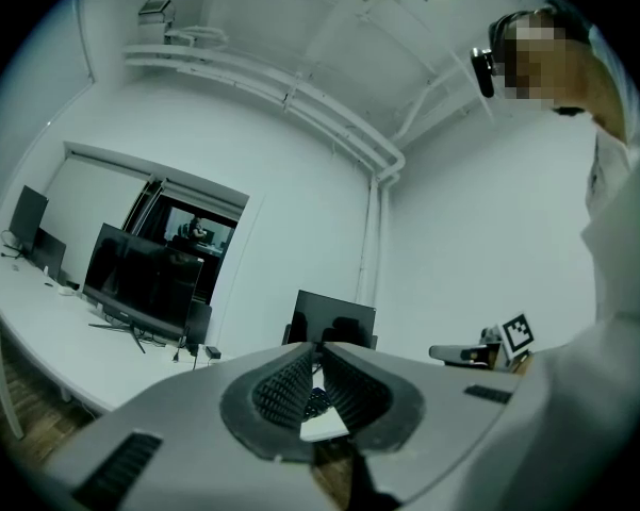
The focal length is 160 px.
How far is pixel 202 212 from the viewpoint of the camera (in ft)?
3.567

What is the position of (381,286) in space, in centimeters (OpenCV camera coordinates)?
(58.4, 29.4, 144.5)

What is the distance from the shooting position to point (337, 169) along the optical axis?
1623 millimetres

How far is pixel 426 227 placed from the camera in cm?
137.5

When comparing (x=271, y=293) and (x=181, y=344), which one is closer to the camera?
(x=181, y=344)

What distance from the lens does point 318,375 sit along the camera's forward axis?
779 millimetres

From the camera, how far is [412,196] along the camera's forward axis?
1635 mm

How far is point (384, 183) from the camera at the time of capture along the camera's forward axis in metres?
1.871

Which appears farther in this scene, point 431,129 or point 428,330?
point 431,129

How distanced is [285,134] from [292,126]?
0.206 m

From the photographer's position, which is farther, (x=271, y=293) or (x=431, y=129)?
(x=431, y=129)

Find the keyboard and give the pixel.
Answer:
[316,400]

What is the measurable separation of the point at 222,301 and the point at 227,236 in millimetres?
564

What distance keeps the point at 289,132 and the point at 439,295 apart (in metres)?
2.038

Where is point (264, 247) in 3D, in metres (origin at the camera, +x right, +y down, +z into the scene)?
(-0.379, -0.056, 1.061)

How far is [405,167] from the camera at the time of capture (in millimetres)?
1876

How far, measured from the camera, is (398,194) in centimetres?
181.8

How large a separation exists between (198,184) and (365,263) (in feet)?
5.027
